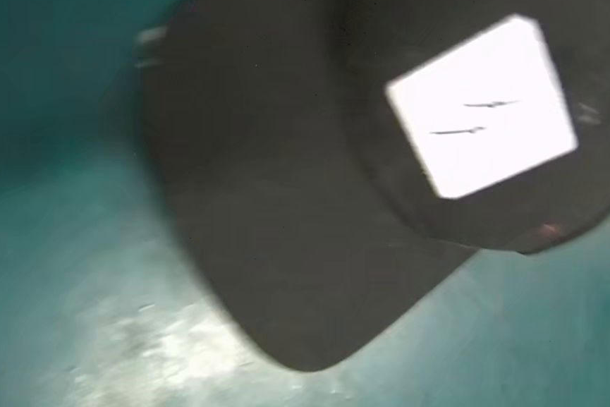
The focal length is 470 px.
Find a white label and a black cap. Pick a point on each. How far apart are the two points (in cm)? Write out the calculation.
White label: pixel (481, 108), depth ≈ 16.6 cm
Black cap: pixel (401, 96), depth ≈ 17.1 cm
Offset in the image plane ≈ 2.7 cm
Depth offset = 17.1 - 16.6 = 0.5 cm
Total distance = √(offset in the image plane² + depth offset²) = √(2.7² + 0.5²) = 2.7 cm
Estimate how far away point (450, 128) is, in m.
0.17
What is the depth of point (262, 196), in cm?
18.4
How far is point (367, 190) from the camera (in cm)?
19.6
